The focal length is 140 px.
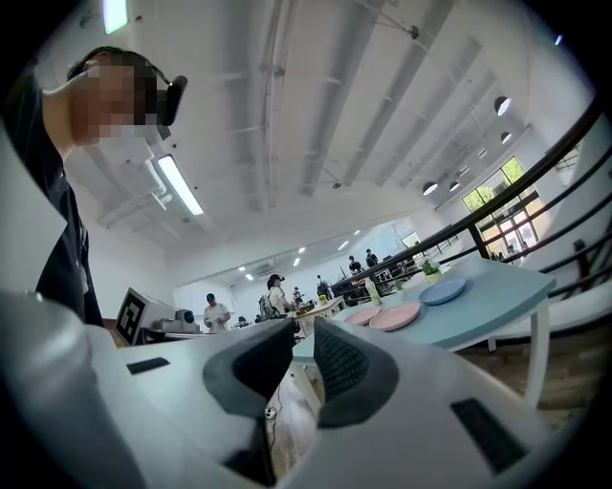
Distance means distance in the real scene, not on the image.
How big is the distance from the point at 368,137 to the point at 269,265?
5.087 meters

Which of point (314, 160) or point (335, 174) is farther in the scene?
point (335, 174)

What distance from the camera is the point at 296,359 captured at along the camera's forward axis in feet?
2.057

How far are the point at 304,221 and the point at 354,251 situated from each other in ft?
9.142

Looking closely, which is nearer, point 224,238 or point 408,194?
point 224,238

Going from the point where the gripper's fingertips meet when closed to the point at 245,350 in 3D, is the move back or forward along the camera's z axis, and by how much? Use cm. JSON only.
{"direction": "back", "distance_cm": 4.9}

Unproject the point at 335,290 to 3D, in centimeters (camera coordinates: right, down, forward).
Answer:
(70.9, 104.7, 326.6)

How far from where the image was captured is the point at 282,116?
185.5 cm

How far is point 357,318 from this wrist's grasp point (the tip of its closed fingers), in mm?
909

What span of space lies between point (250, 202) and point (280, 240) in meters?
1.177

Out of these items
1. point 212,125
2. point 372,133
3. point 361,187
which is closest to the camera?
point 212,125

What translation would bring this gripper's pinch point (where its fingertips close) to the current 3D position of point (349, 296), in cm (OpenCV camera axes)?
(114.1, 122.7, 336.4)

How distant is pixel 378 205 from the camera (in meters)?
4.361

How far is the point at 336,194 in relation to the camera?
4.231 meters

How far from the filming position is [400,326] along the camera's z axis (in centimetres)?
46.2

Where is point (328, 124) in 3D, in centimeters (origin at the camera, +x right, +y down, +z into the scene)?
(45.0, -235.0, 225.6)

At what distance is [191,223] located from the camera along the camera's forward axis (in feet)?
9.065

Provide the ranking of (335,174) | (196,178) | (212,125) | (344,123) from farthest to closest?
(335,174) → (344,123) → (196,178) → (212,125)

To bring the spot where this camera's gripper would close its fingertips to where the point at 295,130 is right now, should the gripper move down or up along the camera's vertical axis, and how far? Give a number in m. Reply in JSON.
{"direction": "up", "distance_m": 2.141}

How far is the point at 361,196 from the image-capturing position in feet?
14.342

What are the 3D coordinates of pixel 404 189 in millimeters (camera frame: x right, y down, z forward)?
(3944, -2278, 4851)

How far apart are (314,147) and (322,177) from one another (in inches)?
38.30

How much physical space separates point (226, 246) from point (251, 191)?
137.4cm

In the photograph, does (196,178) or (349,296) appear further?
(349,296)

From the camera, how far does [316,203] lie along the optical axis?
12.923 ft

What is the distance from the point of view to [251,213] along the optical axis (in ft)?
11.511

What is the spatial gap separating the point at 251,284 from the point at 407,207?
21.815ft
